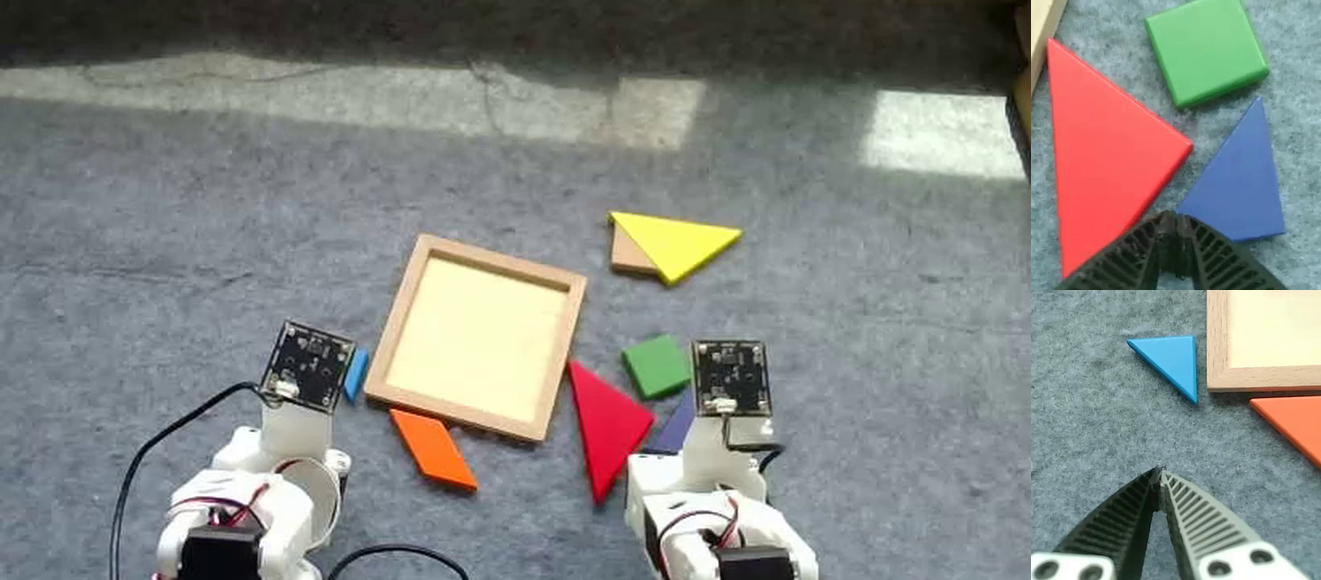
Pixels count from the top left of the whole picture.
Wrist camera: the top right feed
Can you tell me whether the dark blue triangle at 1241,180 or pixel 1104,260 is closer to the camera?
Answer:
pixel 1104,260
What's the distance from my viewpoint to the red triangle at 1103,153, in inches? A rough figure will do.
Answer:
5
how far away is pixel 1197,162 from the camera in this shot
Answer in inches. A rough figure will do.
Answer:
5
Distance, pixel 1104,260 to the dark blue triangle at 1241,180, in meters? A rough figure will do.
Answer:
0.05
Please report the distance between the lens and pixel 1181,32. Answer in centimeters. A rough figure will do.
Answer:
13
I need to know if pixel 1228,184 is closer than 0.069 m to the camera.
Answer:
nope
